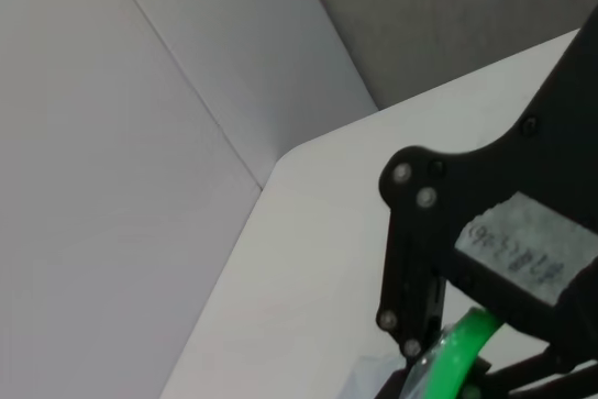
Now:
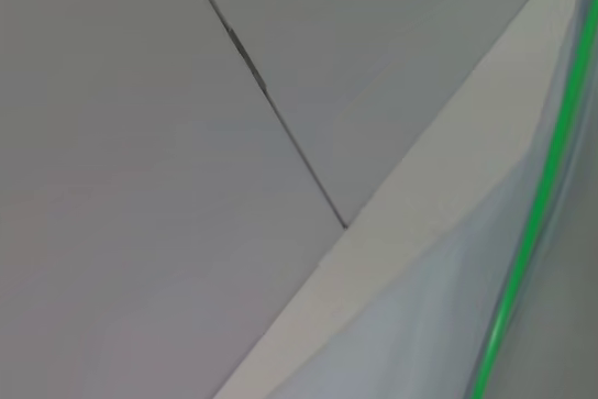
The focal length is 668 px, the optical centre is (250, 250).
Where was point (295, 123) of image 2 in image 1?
out of view
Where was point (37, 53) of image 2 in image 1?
out of view
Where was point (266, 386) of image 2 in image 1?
out of view
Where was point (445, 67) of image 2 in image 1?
[167, 326]
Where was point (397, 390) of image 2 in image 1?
out of view
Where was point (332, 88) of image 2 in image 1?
[38, 397]
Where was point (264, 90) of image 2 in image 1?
out of view
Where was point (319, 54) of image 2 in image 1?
[14, 367]
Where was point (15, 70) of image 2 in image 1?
out of view
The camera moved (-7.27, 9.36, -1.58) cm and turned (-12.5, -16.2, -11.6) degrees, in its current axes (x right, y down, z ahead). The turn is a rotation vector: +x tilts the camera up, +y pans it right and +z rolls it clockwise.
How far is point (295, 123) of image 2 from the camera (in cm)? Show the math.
Same point in image 1: out of view, so can't triangulate
Depth by eye ~ 45.1 cm
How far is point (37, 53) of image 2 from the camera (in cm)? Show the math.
Same point in image 1: out of view, so can't triangulate
Depth by eye ~ 32.8 cm
